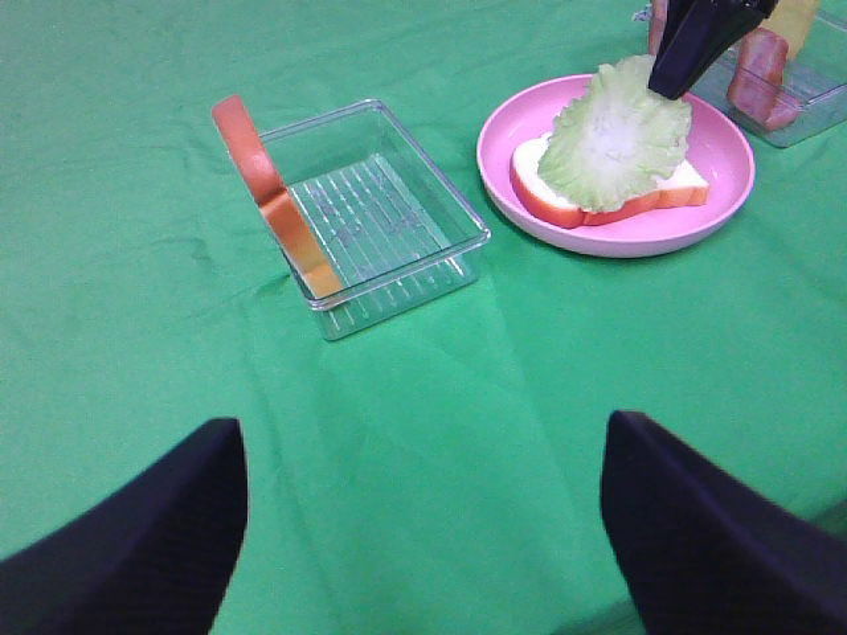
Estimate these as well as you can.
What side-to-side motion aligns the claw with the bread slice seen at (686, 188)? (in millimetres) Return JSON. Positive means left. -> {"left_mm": -204}
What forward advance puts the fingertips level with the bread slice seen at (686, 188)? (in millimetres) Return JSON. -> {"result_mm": 381}
